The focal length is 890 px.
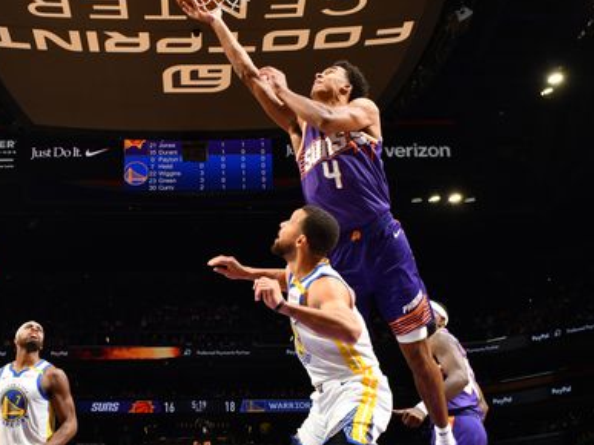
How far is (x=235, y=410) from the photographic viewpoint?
30770 millimetres

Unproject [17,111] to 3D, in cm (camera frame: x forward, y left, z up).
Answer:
(1518, 482, 193)

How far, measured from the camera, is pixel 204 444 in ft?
94.1

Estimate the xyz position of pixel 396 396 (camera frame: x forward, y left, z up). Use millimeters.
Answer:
(31502, -3457, -6102)

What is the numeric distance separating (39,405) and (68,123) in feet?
32.1

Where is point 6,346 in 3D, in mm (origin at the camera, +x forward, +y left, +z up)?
(30785, 10304, -4380)

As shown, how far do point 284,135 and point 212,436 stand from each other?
16495 millimetres

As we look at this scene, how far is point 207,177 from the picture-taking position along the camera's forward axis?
1928cm

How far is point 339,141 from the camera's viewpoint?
17.0 ft

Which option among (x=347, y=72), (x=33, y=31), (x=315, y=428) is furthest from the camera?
(x=33, y=31)

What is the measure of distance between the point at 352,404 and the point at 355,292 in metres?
0.93

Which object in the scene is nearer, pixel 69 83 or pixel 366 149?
pixel 366 149

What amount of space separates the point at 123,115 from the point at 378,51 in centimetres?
449

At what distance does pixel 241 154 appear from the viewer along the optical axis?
19367 millimetres

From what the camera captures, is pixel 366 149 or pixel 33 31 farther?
pixel 33 31

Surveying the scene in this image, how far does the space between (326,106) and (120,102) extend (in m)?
10.6

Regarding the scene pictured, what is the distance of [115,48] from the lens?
13979 millimetres

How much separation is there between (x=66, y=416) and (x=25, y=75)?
9258mm

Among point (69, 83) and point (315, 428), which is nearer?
point (315, 428)

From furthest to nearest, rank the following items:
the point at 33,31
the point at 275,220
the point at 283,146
the point at 275,220
the point at 283,146
the point at 33,31

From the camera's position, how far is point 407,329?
204 inches

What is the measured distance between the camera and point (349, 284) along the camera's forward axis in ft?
17.3

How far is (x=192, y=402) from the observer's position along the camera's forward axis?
3103cm
